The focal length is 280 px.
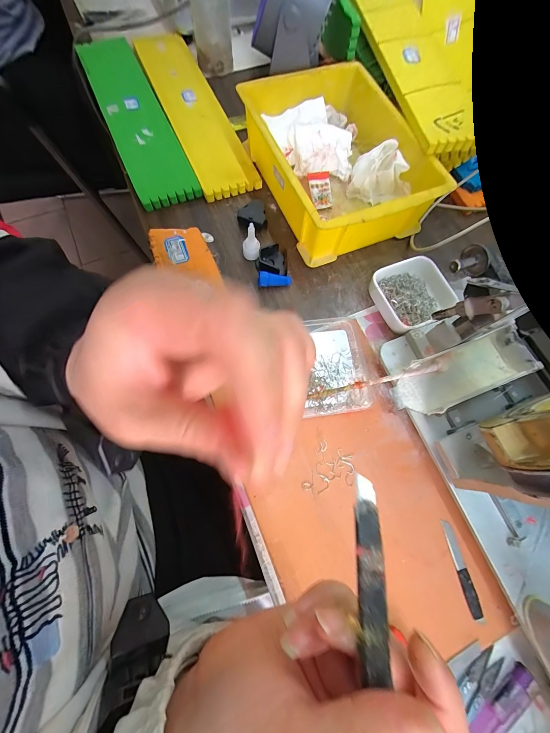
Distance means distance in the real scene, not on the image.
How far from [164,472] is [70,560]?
23.8 cm

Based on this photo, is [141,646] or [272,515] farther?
[272,515]

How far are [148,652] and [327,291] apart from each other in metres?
0.356

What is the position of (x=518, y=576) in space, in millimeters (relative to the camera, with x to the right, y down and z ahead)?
(210, 181, 245)

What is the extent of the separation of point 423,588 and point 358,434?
0.143 metres

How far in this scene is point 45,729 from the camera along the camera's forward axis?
0.463 feet

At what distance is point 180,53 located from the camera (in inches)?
18.99

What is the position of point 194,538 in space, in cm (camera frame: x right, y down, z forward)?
(-11.1, 23.7, 39.3)

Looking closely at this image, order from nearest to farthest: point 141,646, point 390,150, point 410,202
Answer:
point 141,646 → point 410,202 → point 390,150

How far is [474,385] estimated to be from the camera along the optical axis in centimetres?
29.8

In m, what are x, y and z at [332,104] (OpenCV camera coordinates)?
(0.082, -0.374, 0.406)

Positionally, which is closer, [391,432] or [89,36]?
[391,432]

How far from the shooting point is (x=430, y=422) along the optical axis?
11.26 inches

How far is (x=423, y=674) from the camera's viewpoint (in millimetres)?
104

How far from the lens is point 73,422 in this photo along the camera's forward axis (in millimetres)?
215

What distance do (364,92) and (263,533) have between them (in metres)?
0.564

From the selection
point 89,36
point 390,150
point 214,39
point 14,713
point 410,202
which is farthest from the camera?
point 89,36

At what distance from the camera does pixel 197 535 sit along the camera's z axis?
1.297ft

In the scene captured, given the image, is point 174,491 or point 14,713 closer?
point 14,713

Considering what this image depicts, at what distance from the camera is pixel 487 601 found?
0.254 meters

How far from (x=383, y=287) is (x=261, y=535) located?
30.1 cm

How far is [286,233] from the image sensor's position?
383 mm

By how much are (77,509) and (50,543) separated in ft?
0.098
